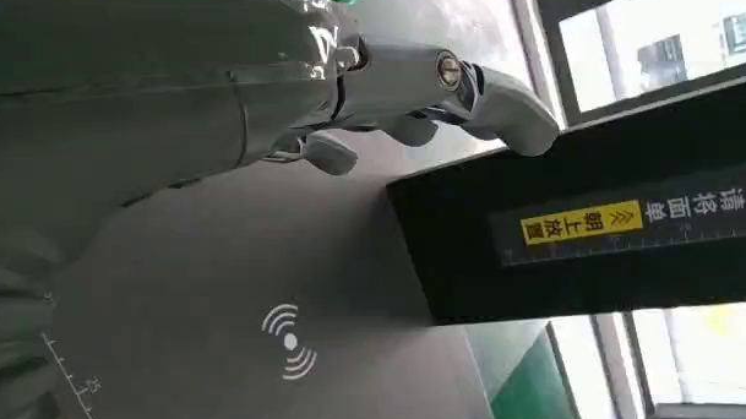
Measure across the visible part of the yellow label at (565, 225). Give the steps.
Physical span: about 8.9 cm
Edges: (523, 233), (641, 213)
Span in the image = sqrt((641 - 523)^2 + (233 - 213)^2) = 120 px
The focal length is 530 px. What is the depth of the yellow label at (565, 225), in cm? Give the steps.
Distance from the camera = focal length * physical span / span in the image = 530 * 8.9 / 120 = 39.3 cm
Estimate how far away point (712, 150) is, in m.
0.330
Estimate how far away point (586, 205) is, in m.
0.386
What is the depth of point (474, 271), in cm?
45.9
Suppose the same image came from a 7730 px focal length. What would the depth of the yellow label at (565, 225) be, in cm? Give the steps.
Distance from the camera = focal length * physical span / span in the image = 7730 * 8.9 / 120 = 573.3 cm
